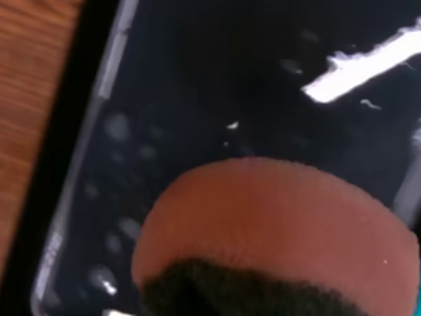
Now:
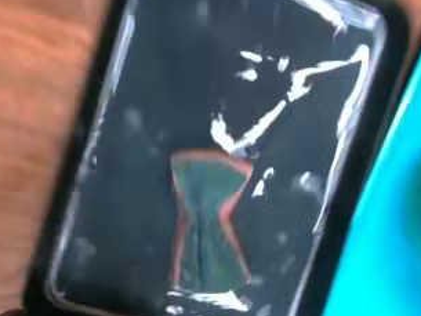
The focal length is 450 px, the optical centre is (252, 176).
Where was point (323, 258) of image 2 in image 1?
hidden
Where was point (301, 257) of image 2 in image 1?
hidden
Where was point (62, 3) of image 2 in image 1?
out of view
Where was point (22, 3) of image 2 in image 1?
out of view
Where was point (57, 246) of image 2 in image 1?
[44, 260]
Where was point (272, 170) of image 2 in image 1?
hidden
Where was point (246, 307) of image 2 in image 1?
out of view
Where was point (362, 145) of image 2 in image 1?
out of view
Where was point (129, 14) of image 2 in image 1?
out of view
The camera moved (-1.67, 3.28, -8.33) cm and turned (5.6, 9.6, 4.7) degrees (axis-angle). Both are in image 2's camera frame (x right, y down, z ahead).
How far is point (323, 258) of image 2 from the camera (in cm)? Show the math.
Match in image 1: hidden, so can't triangulate
Depth ≈ 32.3 cm
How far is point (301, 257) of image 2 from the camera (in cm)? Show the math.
Match in image 1: hidden, so can't triangulate
Depth ≈ 32.2 cm
